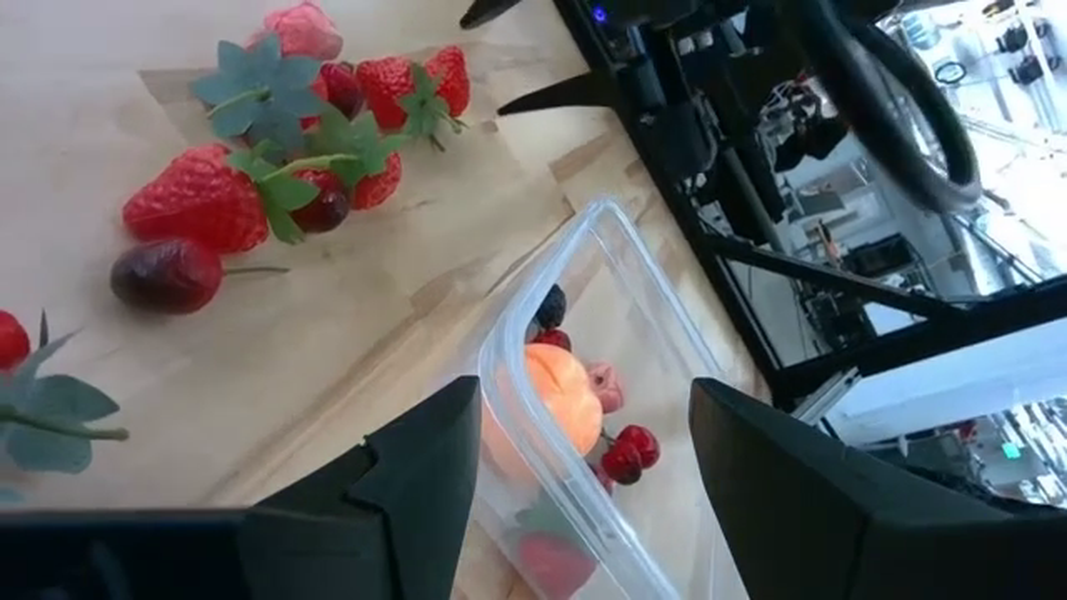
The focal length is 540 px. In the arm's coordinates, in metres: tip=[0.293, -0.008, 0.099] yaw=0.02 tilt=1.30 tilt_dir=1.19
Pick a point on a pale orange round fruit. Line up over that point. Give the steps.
Pale orange round fruit: pixel (559, 387)
Spot straight below the gripper: (285, 515)
Error right in the image ≈ 0.068 m
Error up in the image ≈ 0.062 m
Image right, in the arm's axes = (cos(yaw), sin(yaw)) = (cos(0.02), sin(0.02)) = (1.000, 0.020)
Image up, in the arm's axes = (-sin(yaw), cos(yaw)) = (-0.020, 1.000)
Move = error right * image right + error up * image up = 0.068 * (1.000, 0.020) + 0.062 * (-0.020, 1.000) = (0.067, 0.063) m
Target = tip + move = (0.293, -0.008) + (0.067, 0.063) = (0.360, 0.055) m
Length of the move = sqrt(0.067^2 + 0.063^2) = 0.092 m
Lined up already (within 0.02 m)? 0.092 >= 0.02, so no
